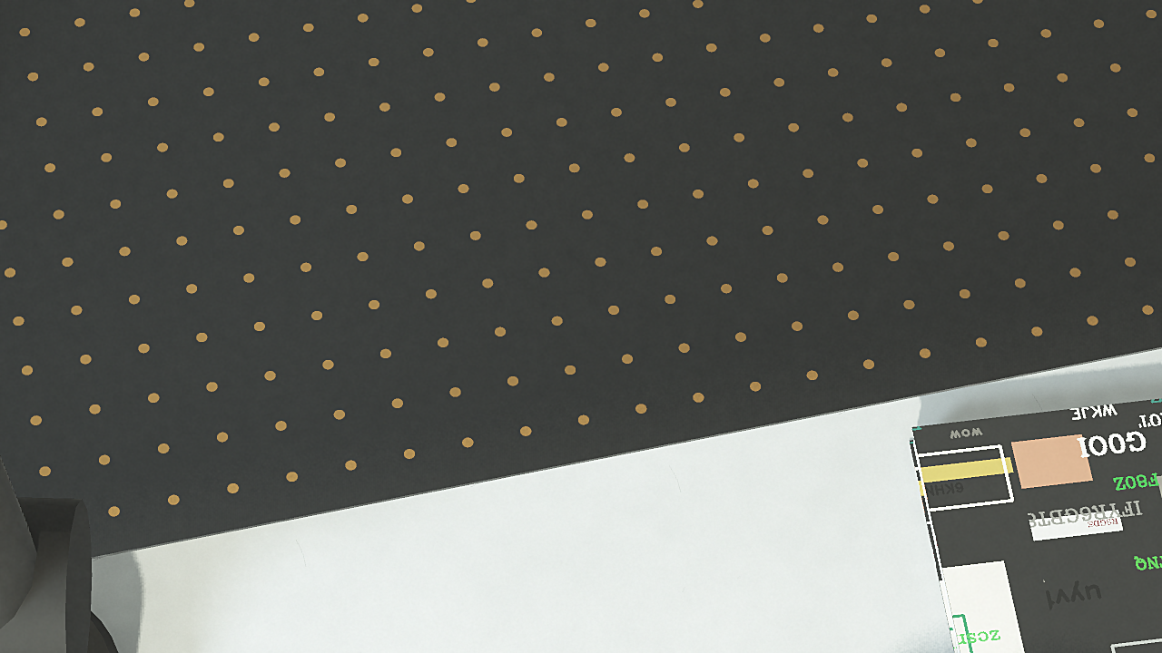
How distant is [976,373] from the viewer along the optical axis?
2.640 m

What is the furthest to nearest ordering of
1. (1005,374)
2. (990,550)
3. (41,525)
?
(1005,374) > (990,550) > (41,525)

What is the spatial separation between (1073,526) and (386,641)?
32.3 centimetres

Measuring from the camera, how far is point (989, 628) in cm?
160.4

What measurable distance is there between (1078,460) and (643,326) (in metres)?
1.026

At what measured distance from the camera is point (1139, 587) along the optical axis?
1.616 m

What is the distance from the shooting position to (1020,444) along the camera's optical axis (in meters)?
1.653

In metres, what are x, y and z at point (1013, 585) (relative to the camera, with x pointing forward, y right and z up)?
(1.615, 0.199, -0.119)

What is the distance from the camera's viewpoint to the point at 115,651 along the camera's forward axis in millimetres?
1571

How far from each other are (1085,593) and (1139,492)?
2.38 inches

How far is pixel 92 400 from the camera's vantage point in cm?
261.5

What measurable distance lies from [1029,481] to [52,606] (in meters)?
0.475

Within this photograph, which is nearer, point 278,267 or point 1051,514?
point 1051,514

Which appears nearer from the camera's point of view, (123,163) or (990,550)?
(990,550)

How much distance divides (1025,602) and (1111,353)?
3.490ft

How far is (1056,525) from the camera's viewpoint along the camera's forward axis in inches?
64.23

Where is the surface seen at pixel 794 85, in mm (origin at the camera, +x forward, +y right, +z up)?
(2772, 169, 190)

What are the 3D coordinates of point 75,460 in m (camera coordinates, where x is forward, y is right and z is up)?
(2.589, -0.373, -0.099)

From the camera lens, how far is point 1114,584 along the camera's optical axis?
1616mm

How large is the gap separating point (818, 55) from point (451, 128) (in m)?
0.299

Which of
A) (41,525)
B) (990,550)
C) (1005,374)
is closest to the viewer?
(41,525)

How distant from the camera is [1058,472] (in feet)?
5.399

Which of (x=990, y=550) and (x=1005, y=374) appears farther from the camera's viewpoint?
(x=1005, y=374)
